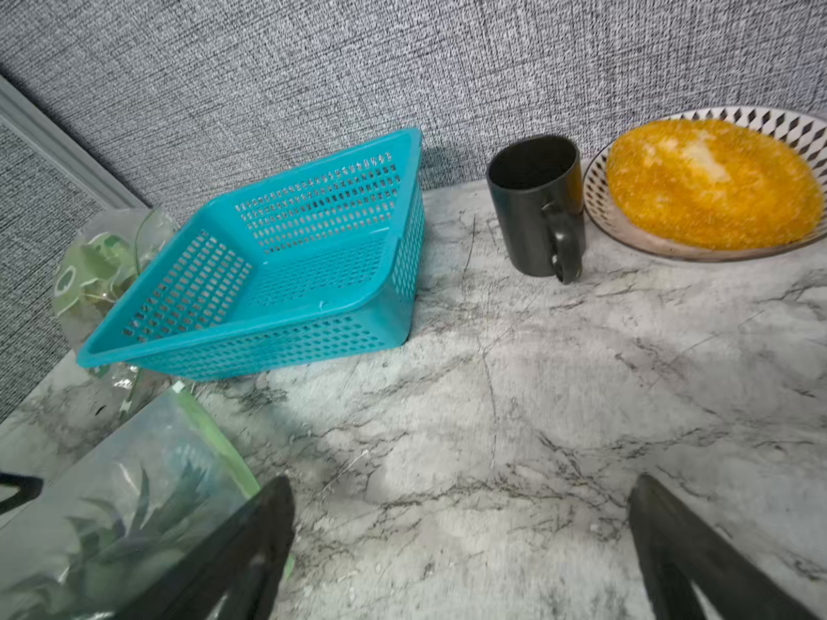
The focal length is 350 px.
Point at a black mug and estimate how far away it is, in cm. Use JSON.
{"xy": [532, 173], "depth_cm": 34.3}
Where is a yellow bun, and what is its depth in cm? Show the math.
Pixel: (708, 184)
Edges: (715, 120), (715, 248)
Apparent span = 248 − 120 = 128 px
Actual span ≈ 10.1 cm
Distance from the camera = focal length × actual span / apparent span = 350 × 10.1 / 128 = 27.6 cm
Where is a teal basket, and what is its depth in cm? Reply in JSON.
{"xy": [280, 280], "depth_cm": 50.8}
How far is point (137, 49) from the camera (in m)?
0.51
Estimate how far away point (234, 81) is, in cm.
51.9
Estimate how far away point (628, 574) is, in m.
0.20
